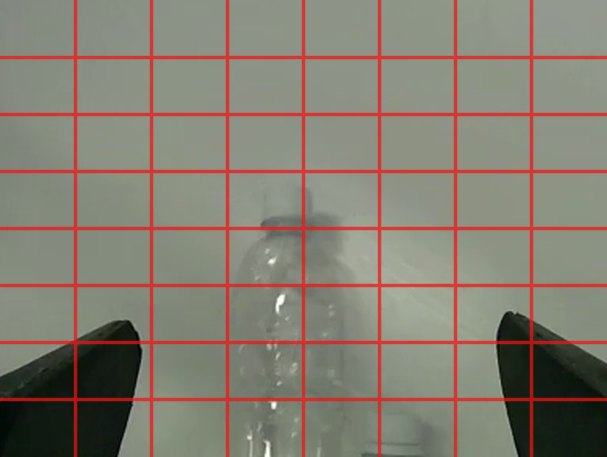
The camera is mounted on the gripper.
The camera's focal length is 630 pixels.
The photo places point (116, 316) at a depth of 43.8 cm.
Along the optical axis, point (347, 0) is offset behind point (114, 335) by 31.6 cm.
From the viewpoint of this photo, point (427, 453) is 35.1 cm away.
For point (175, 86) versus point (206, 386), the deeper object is point (175, 86).
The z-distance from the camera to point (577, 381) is 9.7 cm.
